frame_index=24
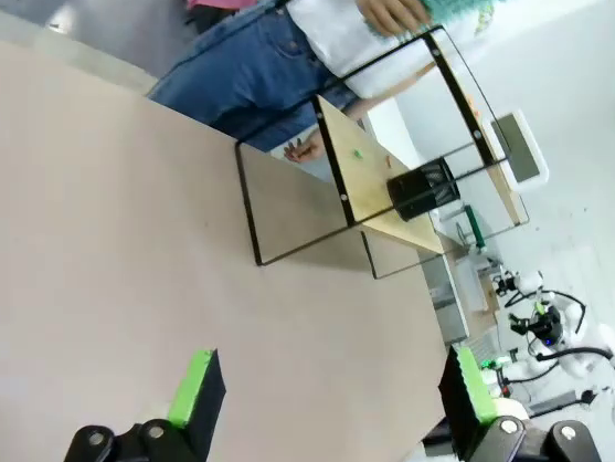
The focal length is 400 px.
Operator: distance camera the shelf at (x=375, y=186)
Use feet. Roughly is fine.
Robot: 2 ft
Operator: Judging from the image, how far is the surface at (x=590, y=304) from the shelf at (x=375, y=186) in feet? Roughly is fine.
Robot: 11 ft
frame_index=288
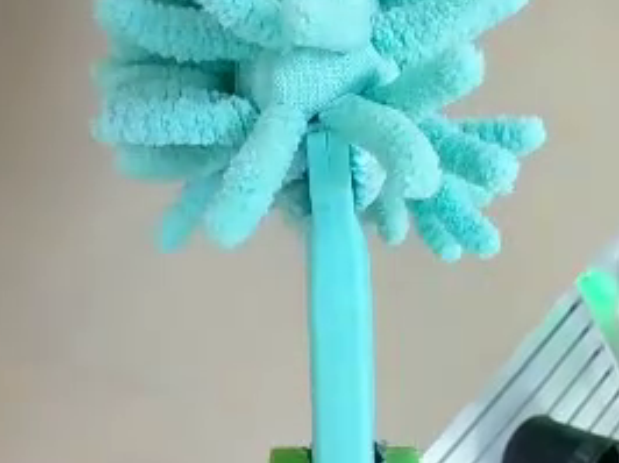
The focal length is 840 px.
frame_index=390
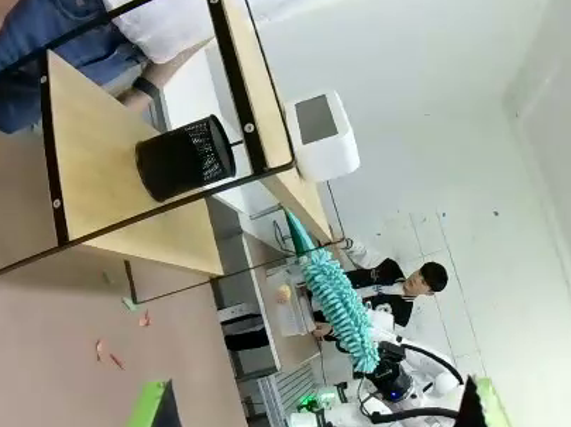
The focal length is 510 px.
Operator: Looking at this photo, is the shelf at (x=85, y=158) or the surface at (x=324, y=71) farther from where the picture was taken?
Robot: the surface at (x=324, y=71)
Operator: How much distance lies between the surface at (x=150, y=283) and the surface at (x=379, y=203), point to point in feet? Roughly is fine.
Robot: 10 ft
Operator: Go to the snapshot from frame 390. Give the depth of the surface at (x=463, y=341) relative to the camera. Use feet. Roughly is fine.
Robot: 11 ft
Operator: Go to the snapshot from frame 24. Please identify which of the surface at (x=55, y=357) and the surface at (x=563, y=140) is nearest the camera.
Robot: the surface at (x=55, y=357)
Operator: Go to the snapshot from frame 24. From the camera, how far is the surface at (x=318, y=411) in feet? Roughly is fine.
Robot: 2 ft
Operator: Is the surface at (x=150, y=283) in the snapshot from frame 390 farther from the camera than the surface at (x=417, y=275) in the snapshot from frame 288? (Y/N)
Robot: Y
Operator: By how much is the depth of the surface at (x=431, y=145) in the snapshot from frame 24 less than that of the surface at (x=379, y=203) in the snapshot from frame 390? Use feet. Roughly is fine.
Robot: 2 ft
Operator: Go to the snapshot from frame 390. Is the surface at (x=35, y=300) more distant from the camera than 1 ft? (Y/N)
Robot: Y
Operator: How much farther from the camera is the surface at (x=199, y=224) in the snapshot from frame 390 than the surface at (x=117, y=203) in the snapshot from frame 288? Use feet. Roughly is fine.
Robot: 1 ft
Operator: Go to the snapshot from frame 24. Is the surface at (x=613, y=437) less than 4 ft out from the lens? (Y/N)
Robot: N
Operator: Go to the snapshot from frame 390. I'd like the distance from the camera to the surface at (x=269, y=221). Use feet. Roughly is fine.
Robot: 8 ft
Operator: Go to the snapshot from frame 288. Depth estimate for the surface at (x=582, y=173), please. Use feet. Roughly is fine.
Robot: 2 ft
